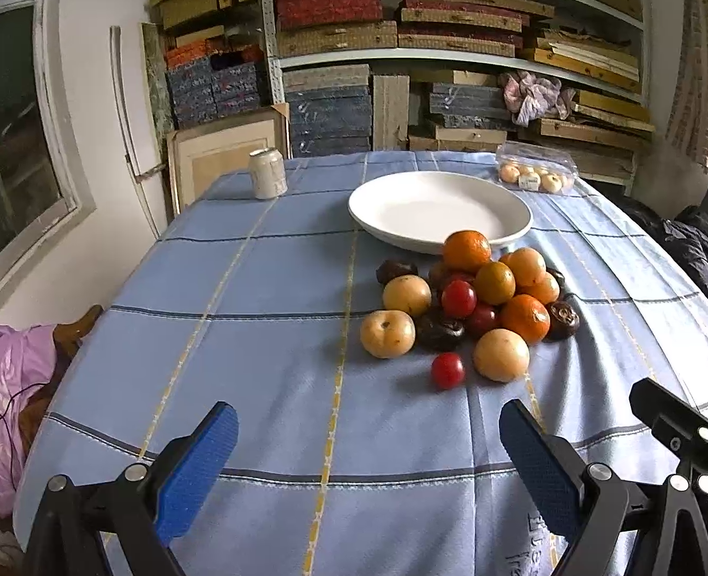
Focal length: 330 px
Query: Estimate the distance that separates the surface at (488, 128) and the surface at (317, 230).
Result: About 49.9in, straight-line.
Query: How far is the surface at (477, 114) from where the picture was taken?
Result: Approximately 50.1in.
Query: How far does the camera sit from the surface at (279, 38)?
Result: 43.5in from the camera.
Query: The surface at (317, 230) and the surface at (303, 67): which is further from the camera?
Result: It would be the surface at (303, 67).
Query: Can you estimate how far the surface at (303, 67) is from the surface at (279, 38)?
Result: It comes to 7.5in.
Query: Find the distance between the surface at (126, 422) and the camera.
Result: I'd say 8.7in.
